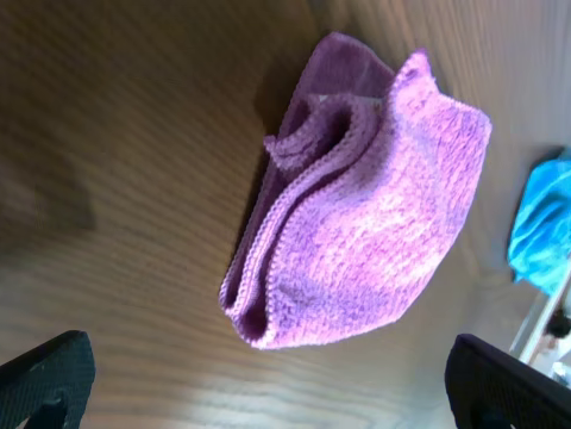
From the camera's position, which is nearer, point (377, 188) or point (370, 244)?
point (377, 188)

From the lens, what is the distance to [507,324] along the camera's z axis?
2.425 ft

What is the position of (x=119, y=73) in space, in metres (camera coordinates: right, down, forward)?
(-0.048, -0.041, 0.110)

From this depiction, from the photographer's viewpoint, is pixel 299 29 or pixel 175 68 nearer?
pixel 175 68

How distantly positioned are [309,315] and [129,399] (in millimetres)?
82

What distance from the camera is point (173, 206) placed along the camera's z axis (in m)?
0.138

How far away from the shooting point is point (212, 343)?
7.03 inches

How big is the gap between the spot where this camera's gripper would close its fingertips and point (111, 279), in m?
0.066

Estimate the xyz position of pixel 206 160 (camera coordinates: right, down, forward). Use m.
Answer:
(-0.029, -0.020, 0.141)

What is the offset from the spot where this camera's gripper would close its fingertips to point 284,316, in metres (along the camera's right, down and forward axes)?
(0.005, 0.005, 0.053)

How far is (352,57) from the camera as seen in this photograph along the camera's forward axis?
0.169 meters

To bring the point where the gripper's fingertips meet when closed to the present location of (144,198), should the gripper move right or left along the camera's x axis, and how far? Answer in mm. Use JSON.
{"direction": "left", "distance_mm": 42}

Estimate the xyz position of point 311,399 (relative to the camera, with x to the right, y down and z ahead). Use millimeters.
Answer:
(18, 131, 273)

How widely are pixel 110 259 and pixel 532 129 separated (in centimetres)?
43.5

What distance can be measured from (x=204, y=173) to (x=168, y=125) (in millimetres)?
24

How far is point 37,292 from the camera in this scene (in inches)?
4.49

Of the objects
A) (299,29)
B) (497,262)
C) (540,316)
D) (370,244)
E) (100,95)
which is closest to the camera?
(100,95)

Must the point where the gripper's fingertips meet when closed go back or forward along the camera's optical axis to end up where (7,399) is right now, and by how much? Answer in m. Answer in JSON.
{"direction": "back", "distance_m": 0.031}

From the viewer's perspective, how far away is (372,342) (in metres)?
0.315

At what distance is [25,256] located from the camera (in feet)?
0.355

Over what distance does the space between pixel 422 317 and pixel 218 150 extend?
31.1 centimetres

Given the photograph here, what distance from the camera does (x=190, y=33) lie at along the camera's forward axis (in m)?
0.120

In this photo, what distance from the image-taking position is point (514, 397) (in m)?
0.072

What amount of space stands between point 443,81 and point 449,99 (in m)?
0.077

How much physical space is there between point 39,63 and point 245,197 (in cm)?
8.7

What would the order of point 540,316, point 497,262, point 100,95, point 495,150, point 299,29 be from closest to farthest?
point 100,95
point 299,29
point 495,150
point 497,262
point 540,316

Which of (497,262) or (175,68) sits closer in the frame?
(175,68)
